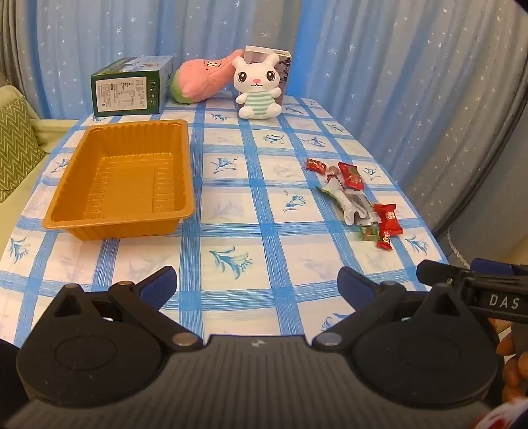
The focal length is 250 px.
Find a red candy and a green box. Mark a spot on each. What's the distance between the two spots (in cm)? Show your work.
Red candy: pixel (314, 166), depth: about 51.3 cm
Green box: pixel (132, 85), depth: about 53.2 cm
Gap in the image plane: about 50.7 cm
Depth gap = 53.2 - 51.3 = 1.9 cm
Distance = sqrt(gap in the image plane^2 + depth gap^2) = sqrt(50.7^2 + 1.9^2) = 50.7 cm
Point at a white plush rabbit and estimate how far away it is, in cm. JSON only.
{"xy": [257, 81], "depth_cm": 58.3}
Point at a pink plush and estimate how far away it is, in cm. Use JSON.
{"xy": [198, 79], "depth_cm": 61.2}
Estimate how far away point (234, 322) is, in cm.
26.8
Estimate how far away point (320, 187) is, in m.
0.484
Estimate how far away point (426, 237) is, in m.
0.423
